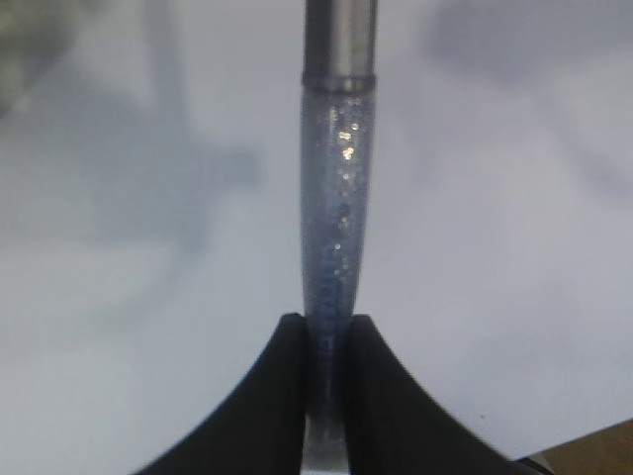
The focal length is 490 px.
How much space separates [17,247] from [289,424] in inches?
8.47

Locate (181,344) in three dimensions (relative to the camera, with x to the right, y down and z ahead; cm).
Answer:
(-7.0, 6.4, 25.2)

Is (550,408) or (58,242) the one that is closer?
(58,242)

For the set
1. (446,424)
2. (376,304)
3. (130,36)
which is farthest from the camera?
(376,304)

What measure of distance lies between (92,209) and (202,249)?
0.056 meters

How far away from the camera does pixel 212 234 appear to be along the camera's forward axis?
0.250 meters

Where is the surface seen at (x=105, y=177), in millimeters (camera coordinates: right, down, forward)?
(-104, -21, 241)

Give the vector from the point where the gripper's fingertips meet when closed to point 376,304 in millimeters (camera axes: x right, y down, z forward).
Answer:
(30, 14, 147)

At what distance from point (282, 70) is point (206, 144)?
0.179ft

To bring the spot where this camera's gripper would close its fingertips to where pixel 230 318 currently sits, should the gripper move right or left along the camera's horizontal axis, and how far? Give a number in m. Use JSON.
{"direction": "left", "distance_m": 0.047}

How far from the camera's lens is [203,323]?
0.829 feet

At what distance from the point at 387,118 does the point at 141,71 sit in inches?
4.99

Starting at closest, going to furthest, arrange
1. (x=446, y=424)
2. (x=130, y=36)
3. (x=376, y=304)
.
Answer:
(x=446, y=424) < (x=130, y=36) < (x=376, y=304)

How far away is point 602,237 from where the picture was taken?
288 mm

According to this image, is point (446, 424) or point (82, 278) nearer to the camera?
point (446, 424)

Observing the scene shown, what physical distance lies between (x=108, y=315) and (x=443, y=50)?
0.222 metres

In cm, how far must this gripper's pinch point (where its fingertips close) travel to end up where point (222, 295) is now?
14.3

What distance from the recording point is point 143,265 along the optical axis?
246 millimetres

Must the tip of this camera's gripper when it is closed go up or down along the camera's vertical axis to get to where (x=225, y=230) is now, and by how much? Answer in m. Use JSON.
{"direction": "up", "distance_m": 0.027}

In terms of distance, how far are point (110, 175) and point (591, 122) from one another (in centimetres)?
26.4

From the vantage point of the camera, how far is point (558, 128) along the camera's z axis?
0.911ft

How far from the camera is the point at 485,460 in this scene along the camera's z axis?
0.064m

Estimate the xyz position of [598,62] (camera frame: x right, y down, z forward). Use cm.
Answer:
(16.0, -9.0, 27.9)

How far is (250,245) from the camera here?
0.834 feet

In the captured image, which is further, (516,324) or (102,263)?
(516,324)

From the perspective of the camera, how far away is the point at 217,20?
24.5cm

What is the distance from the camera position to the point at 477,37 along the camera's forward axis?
26.6 cm
